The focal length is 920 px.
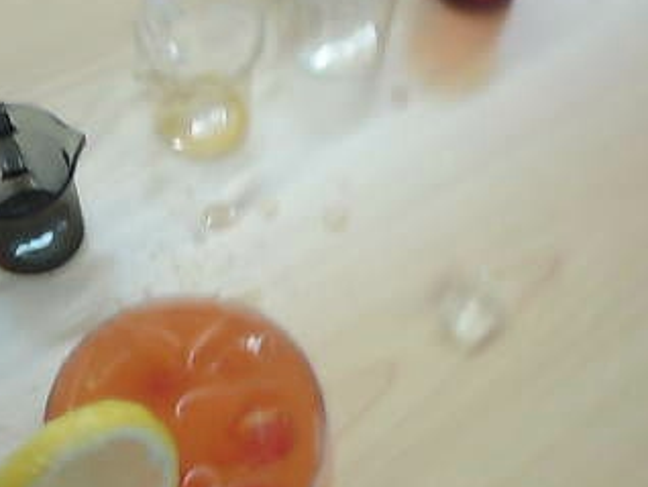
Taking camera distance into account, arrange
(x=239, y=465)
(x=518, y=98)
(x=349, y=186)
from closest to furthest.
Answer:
(x=239, y=465)
(x=349, y=186)
(x=518, y=98)

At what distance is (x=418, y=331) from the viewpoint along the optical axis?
444 millimetres

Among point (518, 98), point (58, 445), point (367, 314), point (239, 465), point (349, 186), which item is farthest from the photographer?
point (518, 98)

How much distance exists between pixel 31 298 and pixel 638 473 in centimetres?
29.0

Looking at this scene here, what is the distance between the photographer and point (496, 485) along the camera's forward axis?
413mm

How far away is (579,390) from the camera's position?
1.443 feet

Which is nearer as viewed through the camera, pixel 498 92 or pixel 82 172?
pixel 82 172

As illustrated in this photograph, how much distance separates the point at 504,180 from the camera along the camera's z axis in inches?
19.32

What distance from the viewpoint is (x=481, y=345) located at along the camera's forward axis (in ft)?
1.457

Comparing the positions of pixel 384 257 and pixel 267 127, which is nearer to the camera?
pixel 384 257

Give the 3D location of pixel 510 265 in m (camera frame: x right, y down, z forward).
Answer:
(0.092, 0.011, 0.467)

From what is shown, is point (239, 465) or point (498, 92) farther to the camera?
point (498, 92)

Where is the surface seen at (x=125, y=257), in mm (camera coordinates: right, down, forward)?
(-97, 7, 445)

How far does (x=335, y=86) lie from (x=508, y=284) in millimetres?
142

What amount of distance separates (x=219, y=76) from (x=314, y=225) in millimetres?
103

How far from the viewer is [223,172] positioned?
47.4 cm

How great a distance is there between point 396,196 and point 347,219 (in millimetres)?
29

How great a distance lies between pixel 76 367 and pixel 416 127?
319 millimetres

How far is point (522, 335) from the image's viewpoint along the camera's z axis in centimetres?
45.0

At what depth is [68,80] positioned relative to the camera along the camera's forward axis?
0.491 meters

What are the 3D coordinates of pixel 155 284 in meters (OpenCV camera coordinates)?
(-0.081, 0.019, 0.439)

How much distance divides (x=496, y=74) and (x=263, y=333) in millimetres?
336

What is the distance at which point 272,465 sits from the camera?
0.213 m
